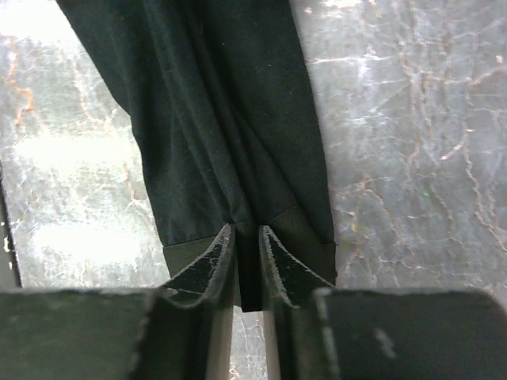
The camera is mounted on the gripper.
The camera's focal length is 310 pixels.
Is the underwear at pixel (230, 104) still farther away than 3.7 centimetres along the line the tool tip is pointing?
yes

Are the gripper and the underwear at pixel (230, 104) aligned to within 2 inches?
yes

